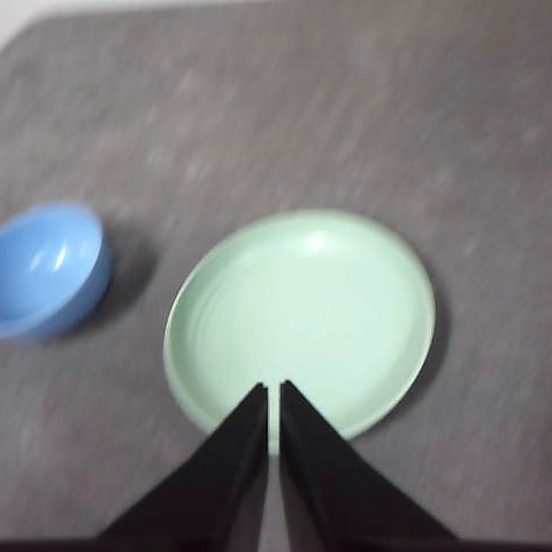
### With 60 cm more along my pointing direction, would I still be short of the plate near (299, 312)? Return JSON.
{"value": false}

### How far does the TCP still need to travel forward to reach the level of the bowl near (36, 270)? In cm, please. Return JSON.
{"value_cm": 36.5}

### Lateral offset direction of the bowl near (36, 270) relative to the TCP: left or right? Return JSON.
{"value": "left"}

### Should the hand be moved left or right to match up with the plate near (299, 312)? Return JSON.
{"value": "right"}

